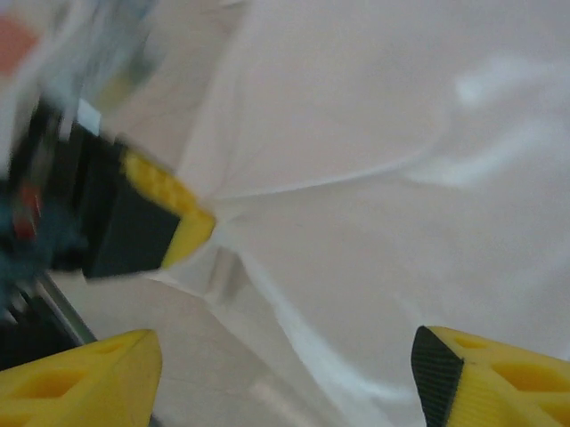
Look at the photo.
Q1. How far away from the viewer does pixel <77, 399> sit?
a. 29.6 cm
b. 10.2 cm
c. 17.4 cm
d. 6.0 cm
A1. d. 6.0 cm

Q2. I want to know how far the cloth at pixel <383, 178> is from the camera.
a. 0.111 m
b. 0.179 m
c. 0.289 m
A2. c. 0.289 m

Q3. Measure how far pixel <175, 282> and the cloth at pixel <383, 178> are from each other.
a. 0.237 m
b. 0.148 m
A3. a. 0.237 m

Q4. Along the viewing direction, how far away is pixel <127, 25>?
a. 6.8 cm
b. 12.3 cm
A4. b. 12.3 cm

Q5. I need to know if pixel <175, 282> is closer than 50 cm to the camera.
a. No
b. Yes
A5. b. Yes

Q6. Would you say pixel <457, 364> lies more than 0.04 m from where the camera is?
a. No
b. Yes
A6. b. Yes

